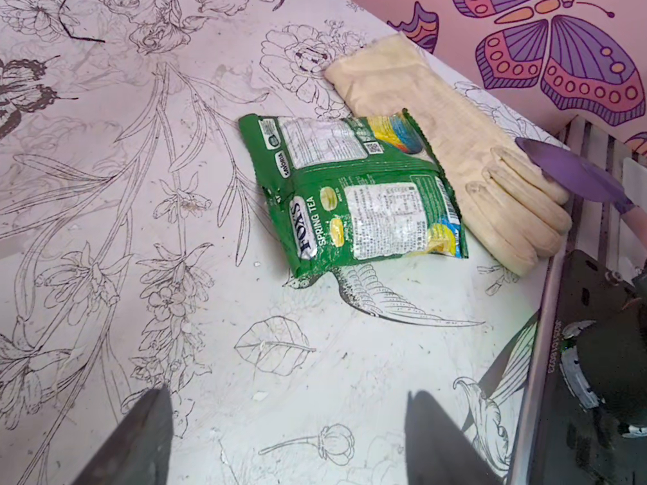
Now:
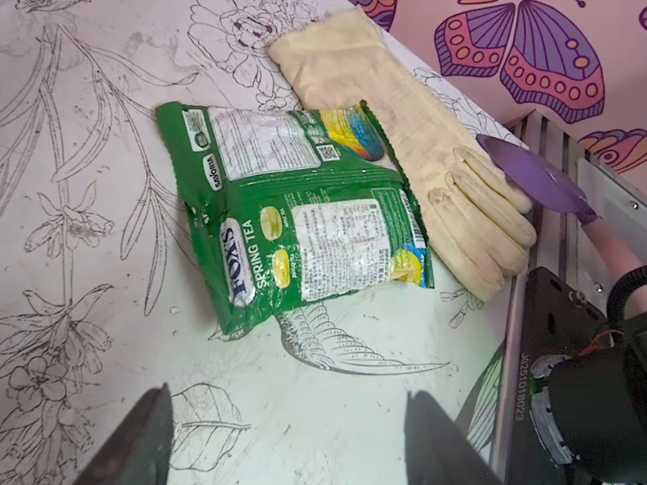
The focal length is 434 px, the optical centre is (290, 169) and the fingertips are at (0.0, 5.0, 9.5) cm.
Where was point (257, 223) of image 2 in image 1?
[317, 199]
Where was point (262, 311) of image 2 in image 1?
[323, 262]
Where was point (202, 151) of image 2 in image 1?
[275, 149]
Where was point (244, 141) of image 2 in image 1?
[306, 139]
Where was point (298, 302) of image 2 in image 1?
[351, 260]
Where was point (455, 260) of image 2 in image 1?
[490, 240]
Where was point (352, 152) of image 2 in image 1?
[394, 147]
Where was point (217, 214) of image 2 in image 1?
[287, 194]
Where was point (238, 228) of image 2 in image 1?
[303, 202]
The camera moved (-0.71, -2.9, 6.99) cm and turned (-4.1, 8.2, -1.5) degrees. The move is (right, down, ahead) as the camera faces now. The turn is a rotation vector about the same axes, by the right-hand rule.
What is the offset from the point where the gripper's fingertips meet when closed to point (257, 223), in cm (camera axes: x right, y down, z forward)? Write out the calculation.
Match in image 1: (317, 199)
Lens distortion: small
With the camera's turn undone = (317, 199) rotated by (4.1, -8.2, 1.5) degrees = (254, 168)
Shift in y = 168 - 223 = -55 px
Pixels from centre = 168 - 169 = -1 px
Depth = (focal length * move down - pixels from centre * move ahead) / shift = (434 * (-2.9) - (-1) * 6.99) / (-55) = (-1258.6 - (-6.99)) / (-55) = -1251.61 / (-55) = 22.8 cm
Right of the camera ≈ -1.7 cm
Down from the camera ≈ 2.6 cm
From the fingertips = (right, down, depth) - fingertips = (-1.7, 2.6, 22.8) - (0.0, 5.0, 9.5) = (-1.7, -2.4, 13.3) cm
Between the fingers? no
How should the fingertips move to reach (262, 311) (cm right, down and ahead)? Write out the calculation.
Match in image 1: (323, 262)
Lens distortion: small
With the camera's turn undone = (323, 262) rotated by (4.1, -8.2, 1.5) degrees = (259, 230)
Shift in y = 230 - 311 = -81 px
Pixels from centre = 230 - 169 = 61 px
Depth = (focal length * move down - pixels from centre * move ahead) / shift = (434 * (-2.9) - 61 * 6.99) / (-81) = (-1258.6 - 426.39) / (-81) = -1684.99 / (-81) = 20.8 cm
Right of the camera ≈ -1.3 cm
Down from the camera ≈ 6.4 cm
From the fingertips = (right, down, depth) - fingertips = (-1.3, 6.4, 20.8) - (0.0, 5.0, 9.5) = (-1.3, 1.4, 11.3) cm
Between the fingers? no
